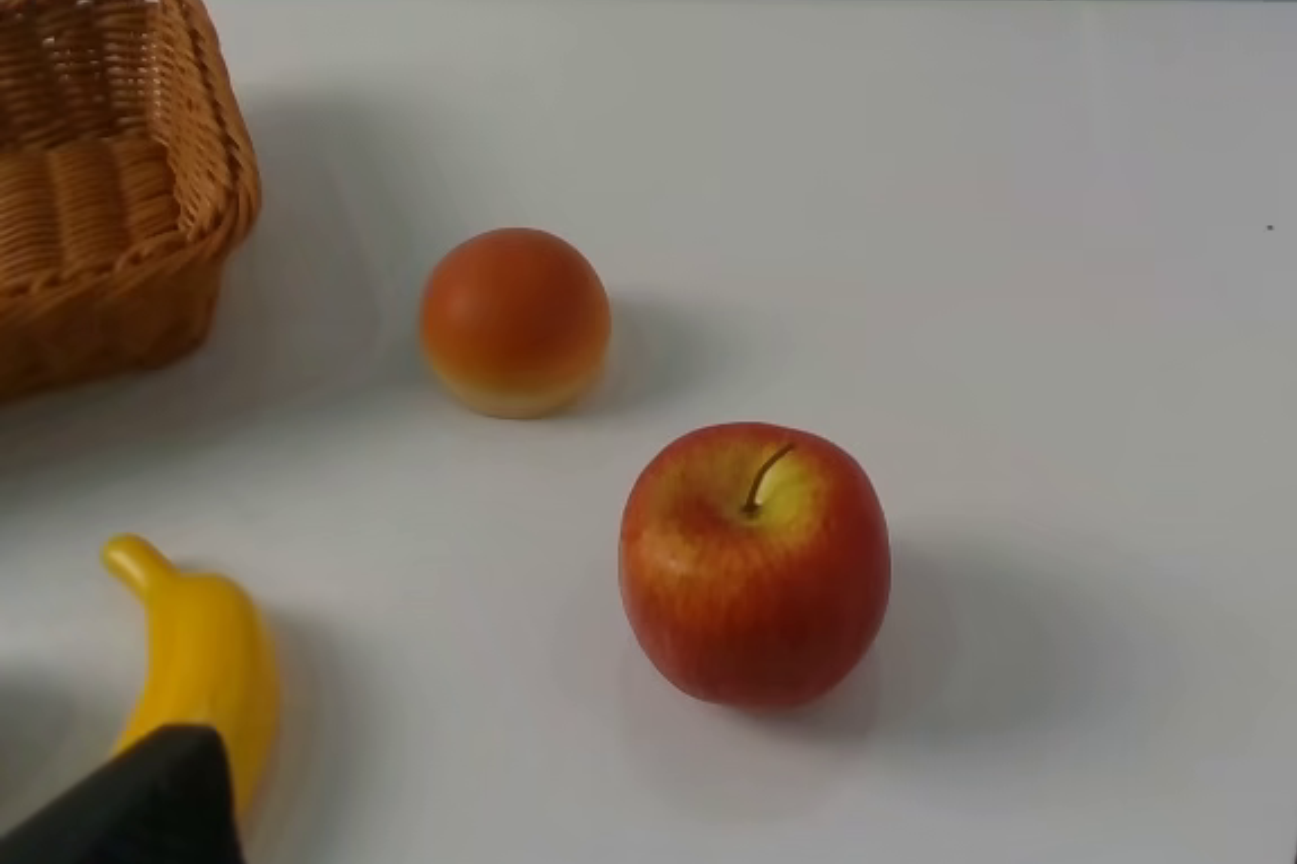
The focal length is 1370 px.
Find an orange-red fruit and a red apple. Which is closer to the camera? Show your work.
Orange-red fruit: pixel (513, 305), depth: about 45.5 cm
Red apple: pixel (754, 529), depth: about 37.2 cm
Depths: 37.2 < 45.5
Answer: red apple
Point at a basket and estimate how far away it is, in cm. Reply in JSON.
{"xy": [127, 159], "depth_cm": 56.5}
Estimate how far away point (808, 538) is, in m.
0.367
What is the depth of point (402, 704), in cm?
41.0
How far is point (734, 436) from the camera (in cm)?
39.5
